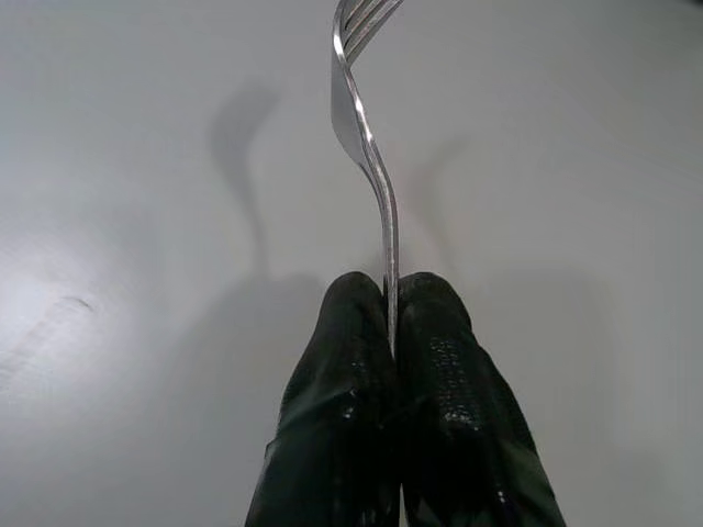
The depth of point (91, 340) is 125mm.
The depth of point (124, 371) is 124mm.
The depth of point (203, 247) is 154mm.
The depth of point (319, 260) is 167mm.
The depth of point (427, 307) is 78mm.
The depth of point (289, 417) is 63mm.
